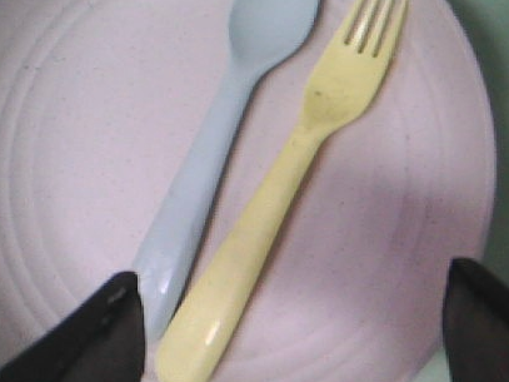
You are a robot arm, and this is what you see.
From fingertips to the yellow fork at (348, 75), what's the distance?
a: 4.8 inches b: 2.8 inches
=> a
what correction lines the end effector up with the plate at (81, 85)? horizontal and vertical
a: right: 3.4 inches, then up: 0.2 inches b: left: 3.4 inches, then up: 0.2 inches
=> b
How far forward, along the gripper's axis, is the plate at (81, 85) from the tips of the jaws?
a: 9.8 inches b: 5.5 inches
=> b
